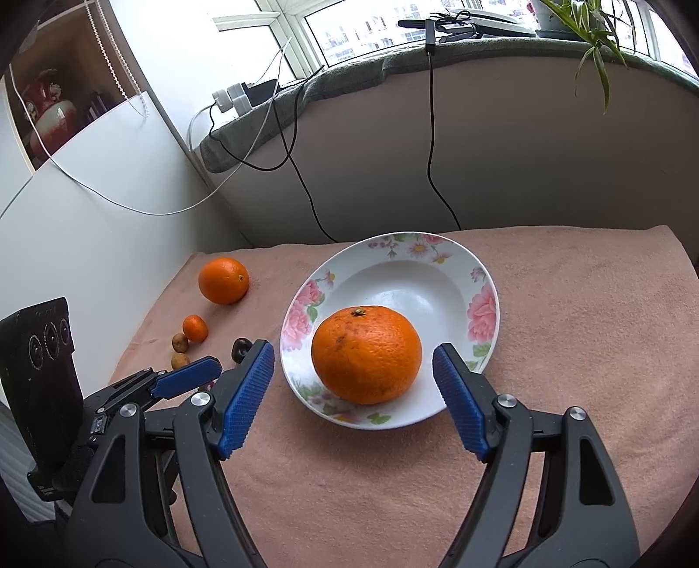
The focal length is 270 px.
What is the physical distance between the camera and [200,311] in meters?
0.361

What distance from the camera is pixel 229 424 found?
6.6 cm

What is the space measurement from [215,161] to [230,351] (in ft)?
1.316

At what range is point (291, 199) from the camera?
0.494 metres

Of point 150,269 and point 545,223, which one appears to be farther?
point 150,269

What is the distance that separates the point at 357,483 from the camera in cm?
14.6

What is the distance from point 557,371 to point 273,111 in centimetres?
48.1

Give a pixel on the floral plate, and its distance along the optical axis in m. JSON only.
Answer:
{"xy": [455, 284], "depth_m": 0.208}

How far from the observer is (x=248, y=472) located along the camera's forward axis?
0.559 feet

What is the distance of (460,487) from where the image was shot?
119 millimetres

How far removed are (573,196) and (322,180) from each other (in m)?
0.423

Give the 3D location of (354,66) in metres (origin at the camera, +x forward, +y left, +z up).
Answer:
(0.283, -0.005, 0.284)

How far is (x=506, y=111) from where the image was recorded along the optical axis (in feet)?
0.851

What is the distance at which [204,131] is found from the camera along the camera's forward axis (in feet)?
1.600

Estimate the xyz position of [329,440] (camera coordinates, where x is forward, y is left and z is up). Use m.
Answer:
(0.177, 0.016, -0.125)

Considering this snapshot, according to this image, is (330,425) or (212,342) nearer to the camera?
(330,425)

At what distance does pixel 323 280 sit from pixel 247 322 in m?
0.117

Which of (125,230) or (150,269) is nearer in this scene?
(125,230)
